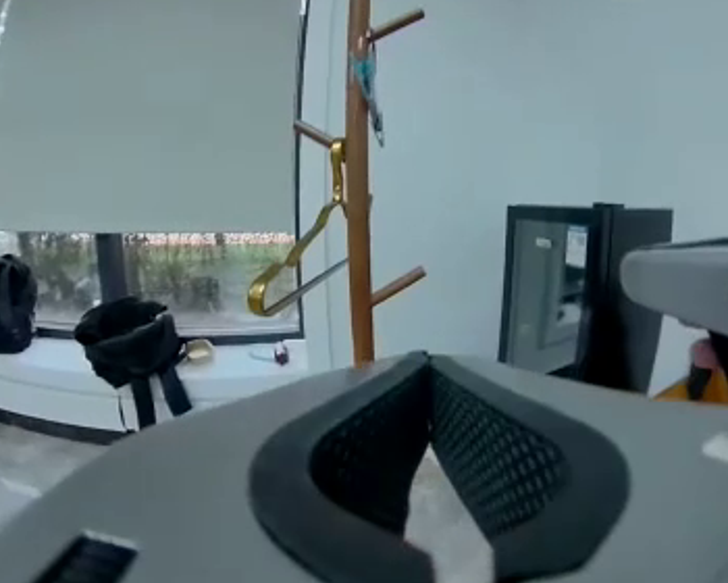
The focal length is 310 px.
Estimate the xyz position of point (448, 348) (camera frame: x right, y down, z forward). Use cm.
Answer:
(36.4, 26.2, 139.2)

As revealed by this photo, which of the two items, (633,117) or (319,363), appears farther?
(319,363)

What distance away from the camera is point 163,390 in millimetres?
1182

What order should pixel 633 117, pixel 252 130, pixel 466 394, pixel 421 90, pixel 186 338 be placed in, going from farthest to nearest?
1. pixel 186 338
2. pixel 252 130
3. pixel 421 90
4. pixel 633 117
5. pixel 466 394

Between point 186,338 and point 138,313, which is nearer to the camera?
point 138,313

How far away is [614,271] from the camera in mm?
643

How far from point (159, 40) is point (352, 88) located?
1.36 metres

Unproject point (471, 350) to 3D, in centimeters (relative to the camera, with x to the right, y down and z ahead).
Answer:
(47.6, 28.4, 141.2)

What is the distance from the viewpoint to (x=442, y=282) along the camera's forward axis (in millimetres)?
1306

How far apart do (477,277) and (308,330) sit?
73.8 centimetres

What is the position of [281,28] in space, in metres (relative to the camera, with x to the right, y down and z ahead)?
(-0.418, -1.129, 1.072)

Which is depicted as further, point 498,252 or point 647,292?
point 498,252

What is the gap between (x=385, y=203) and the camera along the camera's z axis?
3.866 feet

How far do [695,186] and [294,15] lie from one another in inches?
67.44

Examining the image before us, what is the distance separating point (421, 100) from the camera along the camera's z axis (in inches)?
42.54

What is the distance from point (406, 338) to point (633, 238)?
930 mm

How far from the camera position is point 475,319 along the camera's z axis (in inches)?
54.24

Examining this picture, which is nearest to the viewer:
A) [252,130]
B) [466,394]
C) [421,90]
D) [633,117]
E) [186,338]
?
[466,394]

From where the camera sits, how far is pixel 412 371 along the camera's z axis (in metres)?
0.11

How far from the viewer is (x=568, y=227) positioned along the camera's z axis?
70.1 cm

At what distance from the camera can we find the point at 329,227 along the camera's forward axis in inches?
46.45

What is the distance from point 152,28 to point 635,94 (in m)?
2.01

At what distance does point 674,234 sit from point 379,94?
3.837ft
